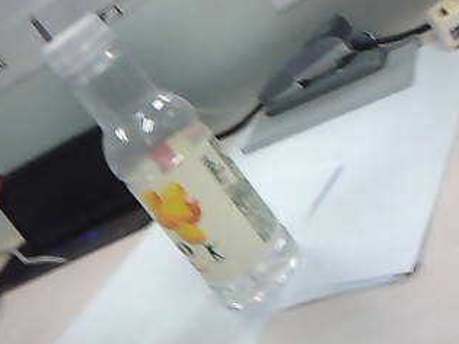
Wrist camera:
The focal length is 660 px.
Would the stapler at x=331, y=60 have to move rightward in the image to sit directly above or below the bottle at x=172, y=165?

no

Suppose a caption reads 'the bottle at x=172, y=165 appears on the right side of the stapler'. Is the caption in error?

yes

